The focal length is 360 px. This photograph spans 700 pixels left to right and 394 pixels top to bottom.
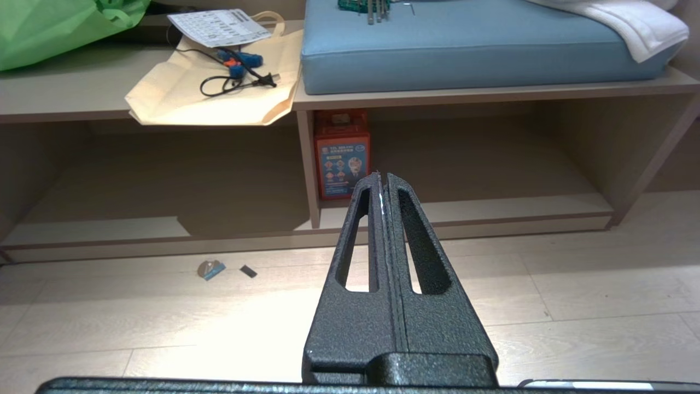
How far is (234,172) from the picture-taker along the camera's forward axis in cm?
106.2

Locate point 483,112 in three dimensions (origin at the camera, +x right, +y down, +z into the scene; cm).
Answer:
(46.6, -31.1, 126.0)

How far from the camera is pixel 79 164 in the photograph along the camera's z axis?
1100 mm

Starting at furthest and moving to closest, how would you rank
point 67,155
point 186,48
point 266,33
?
point 67,155 > point 266,33 > point 186,48

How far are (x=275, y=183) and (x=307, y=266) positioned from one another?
271 millimetres

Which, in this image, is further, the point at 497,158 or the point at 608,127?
the point at 497,158

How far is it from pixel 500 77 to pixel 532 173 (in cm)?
46.8

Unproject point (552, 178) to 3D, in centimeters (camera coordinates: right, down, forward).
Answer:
(58.2, -6.4, 103.0)

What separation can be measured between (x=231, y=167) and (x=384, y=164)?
1.525 ft

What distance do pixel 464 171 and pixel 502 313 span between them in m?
0.425

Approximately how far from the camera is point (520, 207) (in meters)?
0.948

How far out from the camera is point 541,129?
3.977 ft

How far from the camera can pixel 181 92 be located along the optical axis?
670mm

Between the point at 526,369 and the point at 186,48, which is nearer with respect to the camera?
the point at 526,369

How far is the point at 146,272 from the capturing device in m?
0.893

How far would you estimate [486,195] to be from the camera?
0.981 m

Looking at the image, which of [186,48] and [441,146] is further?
[441,146]

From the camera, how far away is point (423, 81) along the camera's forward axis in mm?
675

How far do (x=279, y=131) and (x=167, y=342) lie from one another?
0.723 m

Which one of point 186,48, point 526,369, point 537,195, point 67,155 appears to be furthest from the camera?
point 67,155

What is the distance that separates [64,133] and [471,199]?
1.235m

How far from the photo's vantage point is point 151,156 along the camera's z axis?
3.705 ft

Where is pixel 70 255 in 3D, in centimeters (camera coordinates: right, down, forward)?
(-72.7, 14.2, 90.7)
